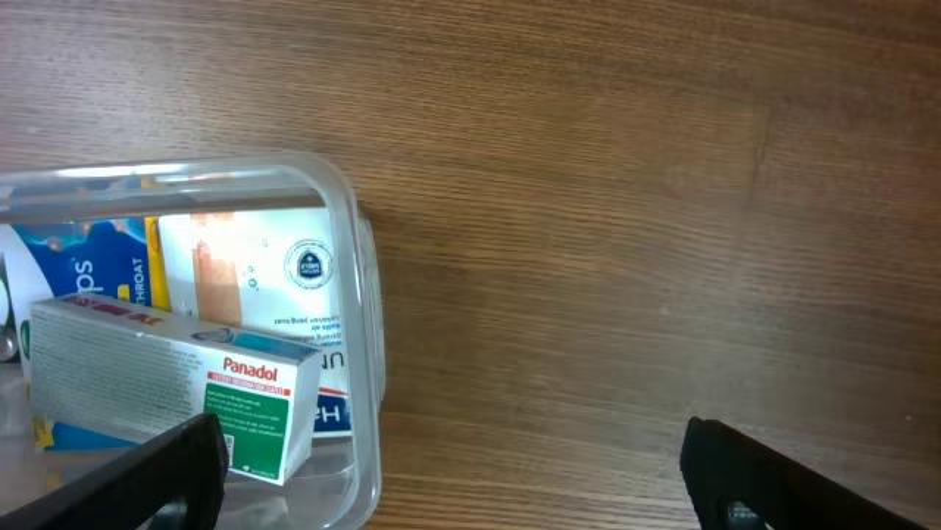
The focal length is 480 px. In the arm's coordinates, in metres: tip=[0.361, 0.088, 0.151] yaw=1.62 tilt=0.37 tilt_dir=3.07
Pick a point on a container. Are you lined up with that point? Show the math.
Container: pixel (328, 499)
Spot straight below the gripper: (453, 308)
Offset right in the image ≈ -0.047 m
Offset up in the image ≈ -0.059 m
Image right, in the arm's axes = (cos(yaw), sin(yaw)) = (cos(1.62), sin(1.62)) = (-0.049, 0.999)
Image up, in the arm's axes = (-sin(yaw), cos(yaw)) = (-0.999, -0.049)
Move = offset right · image right + offset up · image up = -0.047 · (-0.049, 0.999) + (-0.059) · (-0.999, -0.049) = (0.061, -0.044) m
Goal = tip + move = (0.361, 0.088) + (0.061, -0.044) = (0.422, 0.044) m
Distance to move = √(0.061² + (-0.044)²) = 0.075 m
Lined up (within 0.02 m)? 0.075 ≥ 0.02, so no
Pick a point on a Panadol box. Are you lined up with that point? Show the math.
Panadol box: pixel (138, 367)
Spot straight below the gripper: (453, 308)
Offset right in the image ≈ -0.125 m
Offset up in the image ≈ -0.013 m
Image right, in the arm's axes = (cos(yaw), sin(yaw)) = (cos(1.62), sin(1.62)) = (-0.049, 0.999)
Image up, in the arm's axes = (-sin(yaw), cos(yaw)) = (-0.999, -0.049)
Move = offset right · image right + offset up · image up = -0.125 · (-0.049, 0.999) + (-0.013) · (-0.999, -0.049) = (0.019, -0.124) m
Goal = tip + move = (0.361, 0.088) + (0.019, -0.124) = (0.380, -0.036) m
Distance to move = √(0.019² + (-0.124)²) = 0.125 m
Lined up (within 0.02 m)? 0.125 ≥ 0.02, so no
